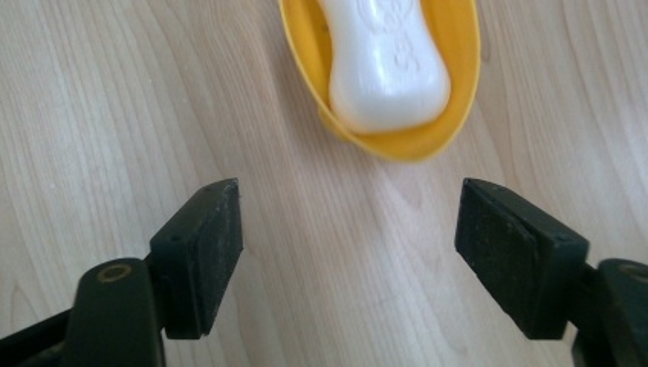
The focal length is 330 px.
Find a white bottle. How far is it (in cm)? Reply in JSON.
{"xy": [390, 80], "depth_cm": 13.0}
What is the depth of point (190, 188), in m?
0.183
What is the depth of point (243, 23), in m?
0.188
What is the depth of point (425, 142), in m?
0.134
